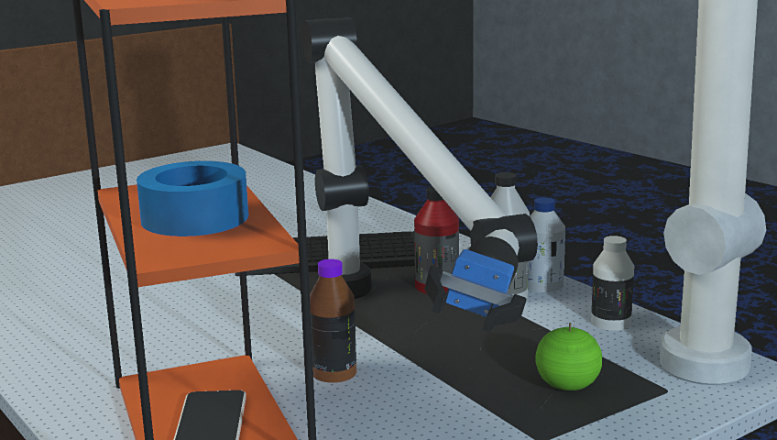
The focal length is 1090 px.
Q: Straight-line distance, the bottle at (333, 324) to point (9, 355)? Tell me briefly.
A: 1.5 ft
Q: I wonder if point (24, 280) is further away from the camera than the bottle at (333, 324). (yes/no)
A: Yes
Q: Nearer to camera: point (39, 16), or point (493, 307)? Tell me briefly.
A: I'd say point (493, 307).
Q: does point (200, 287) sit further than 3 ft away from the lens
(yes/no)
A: Yes
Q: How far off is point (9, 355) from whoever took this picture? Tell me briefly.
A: 4.8 ft.
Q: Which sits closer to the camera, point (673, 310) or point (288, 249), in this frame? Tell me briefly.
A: Point (288, 249) is closest.
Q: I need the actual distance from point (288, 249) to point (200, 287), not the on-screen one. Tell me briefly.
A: 2.1 ft
